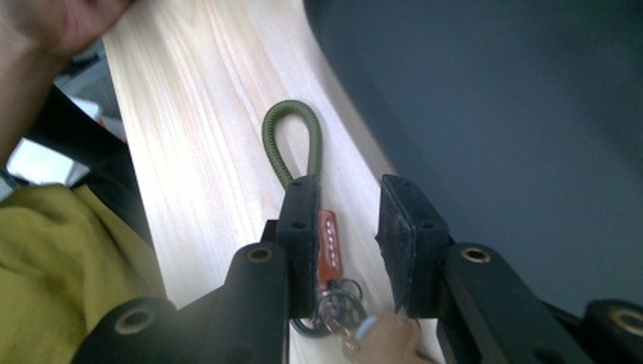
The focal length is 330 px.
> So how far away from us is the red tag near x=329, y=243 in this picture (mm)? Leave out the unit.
160
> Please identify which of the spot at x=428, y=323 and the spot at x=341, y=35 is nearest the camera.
spot at x=428, y=323
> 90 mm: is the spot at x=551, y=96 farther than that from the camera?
Yes.
